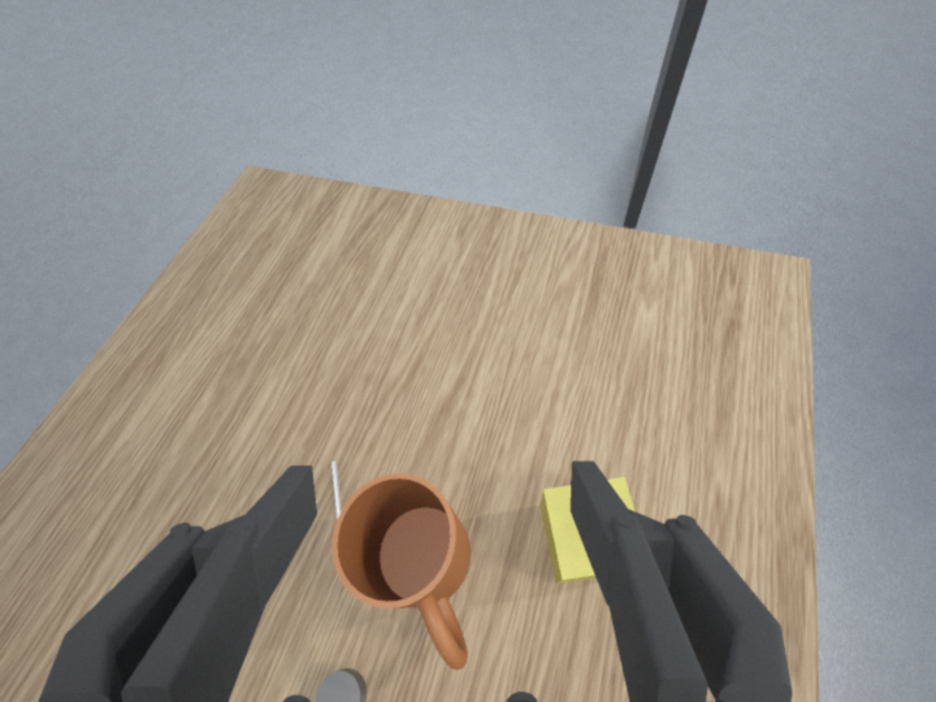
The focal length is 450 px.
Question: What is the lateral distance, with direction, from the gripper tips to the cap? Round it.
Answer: 0.07 m left

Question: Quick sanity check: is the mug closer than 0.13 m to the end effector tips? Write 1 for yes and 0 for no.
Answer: 0

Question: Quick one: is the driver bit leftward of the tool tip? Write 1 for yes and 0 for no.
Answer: 1

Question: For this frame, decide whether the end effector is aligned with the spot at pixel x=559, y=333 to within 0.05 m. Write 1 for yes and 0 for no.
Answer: 0

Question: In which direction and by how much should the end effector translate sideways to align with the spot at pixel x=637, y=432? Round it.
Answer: 0.14 m right

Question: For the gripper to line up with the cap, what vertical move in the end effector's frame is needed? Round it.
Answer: 0.18 m down

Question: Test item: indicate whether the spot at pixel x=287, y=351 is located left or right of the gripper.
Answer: left

